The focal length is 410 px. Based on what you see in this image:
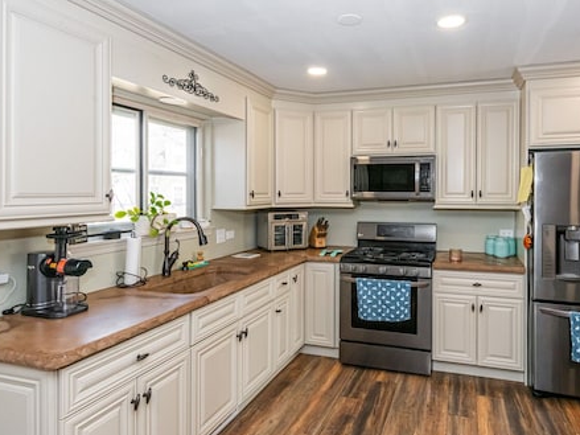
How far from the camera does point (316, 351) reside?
12.2 feet

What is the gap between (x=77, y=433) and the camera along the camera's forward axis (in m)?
1.63

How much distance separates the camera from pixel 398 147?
3.60m

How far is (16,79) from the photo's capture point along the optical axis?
1747 mm

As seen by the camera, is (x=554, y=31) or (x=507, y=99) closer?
(x=554, y=31)

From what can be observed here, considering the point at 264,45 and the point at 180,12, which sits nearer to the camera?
the point at 180,12

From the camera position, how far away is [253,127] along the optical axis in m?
3.49

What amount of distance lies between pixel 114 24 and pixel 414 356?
117 inches

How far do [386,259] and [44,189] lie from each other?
2.39 meters

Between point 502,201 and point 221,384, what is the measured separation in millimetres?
2526

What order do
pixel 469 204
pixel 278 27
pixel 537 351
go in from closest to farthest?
pixel 278 27, pixel 537 351, pixel 469 204

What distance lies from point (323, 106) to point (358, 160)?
0.65m

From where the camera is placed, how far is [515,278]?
2.94m

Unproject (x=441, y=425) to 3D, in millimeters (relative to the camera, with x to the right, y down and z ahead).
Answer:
(953, 1289, 2533)

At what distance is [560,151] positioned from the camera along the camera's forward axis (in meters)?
2.74

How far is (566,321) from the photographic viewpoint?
269cm

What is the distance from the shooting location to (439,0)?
1.89m

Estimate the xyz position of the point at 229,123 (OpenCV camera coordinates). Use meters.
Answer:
(-0.48, -0.78, 3.45)

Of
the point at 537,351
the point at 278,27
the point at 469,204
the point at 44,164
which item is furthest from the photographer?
the point at 469,204

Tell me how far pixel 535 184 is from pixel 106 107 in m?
2.69

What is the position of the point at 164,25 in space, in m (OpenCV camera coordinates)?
(-0.68, -1.07, 2.35)

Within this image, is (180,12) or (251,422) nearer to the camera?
(180,12)

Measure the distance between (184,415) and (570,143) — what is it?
303 cm
